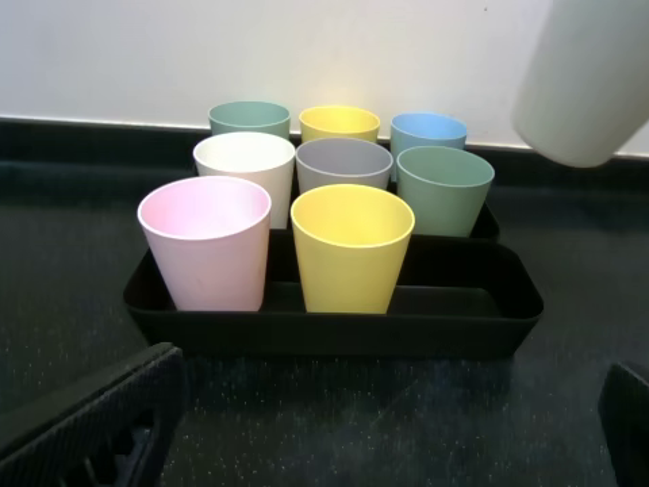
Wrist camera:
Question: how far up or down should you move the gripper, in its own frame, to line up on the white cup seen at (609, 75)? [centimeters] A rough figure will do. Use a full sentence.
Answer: The TCP, moving up or down in the gripper frame to center on the white cup seen at (609, 75), needs to go 6 cm up.

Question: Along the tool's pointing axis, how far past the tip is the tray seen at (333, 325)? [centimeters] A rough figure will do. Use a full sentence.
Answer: Projected onto the approach axis, the distance from the fingertips to the tray seen at (333, 325) comes to 14 cm.

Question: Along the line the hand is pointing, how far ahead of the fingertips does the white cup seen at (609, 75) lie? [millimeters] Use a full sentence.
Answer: Ignoring sideways offset, the white cup seen at (609, 75) is ahead of the fingertips along the gripper's pointing direction by 129 mm.

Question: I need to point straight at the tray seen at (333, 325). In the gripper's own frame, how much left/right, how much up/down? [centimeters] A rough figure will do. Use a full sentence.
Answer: The alignment correction needed for the tray seen at (333, 325) in the gripper's own frame is 3 cm to the left and 9 cm down.

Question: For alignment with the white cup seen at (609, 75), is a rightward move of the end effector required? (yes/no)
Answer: yes

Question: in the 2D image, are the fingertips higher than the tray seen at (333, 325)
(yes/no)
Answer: No.

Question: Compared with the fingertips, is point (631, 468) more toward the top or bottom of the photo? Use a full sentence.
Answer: Point (631, 468) is nearer the bottom of the photo than the fingertips.

